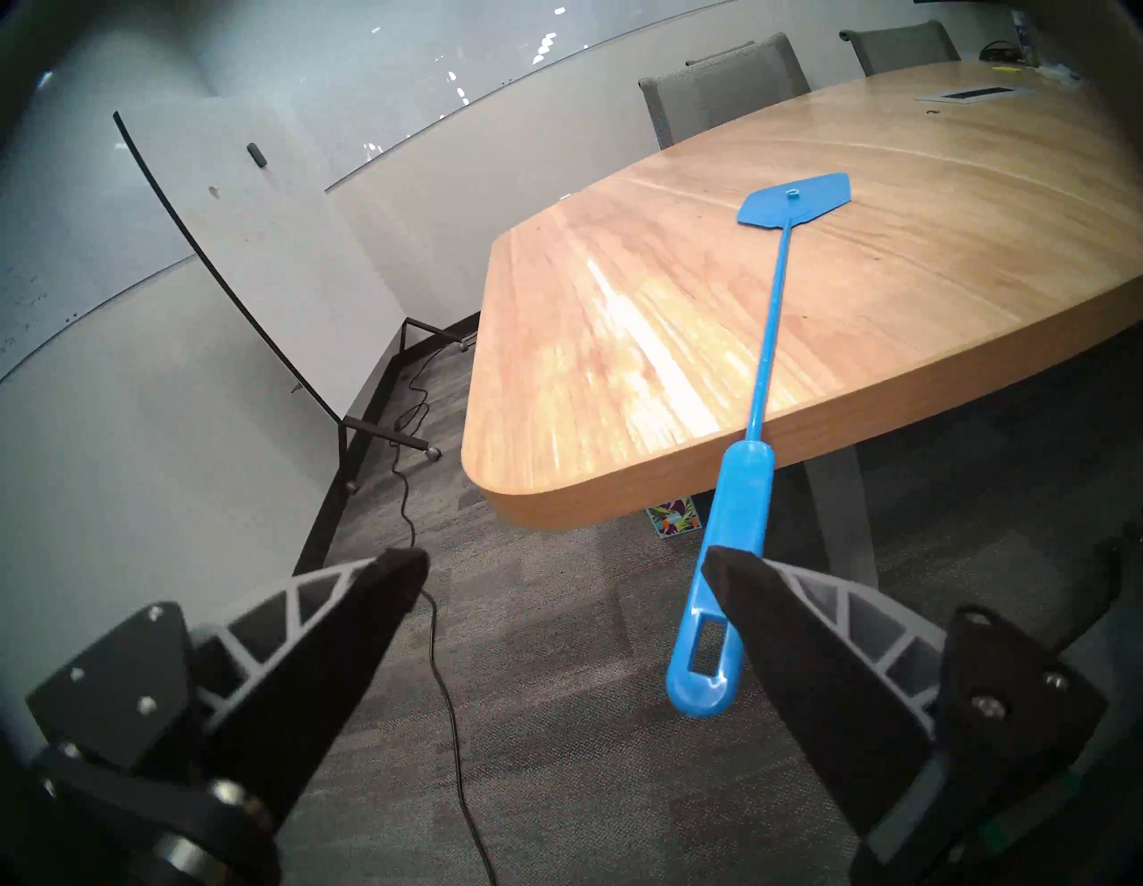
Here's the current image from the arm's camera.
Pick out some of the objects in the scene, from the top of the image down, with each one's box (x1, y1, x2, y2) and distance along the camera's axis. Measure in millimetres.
1. whiteboard: [190, 0, 733, 186], 2050 mm
2. gray mesh chair: [638, 33, 809, 149], 1085 mm
3. whiteboard: [120, 97, 405, 418], 1566 mm

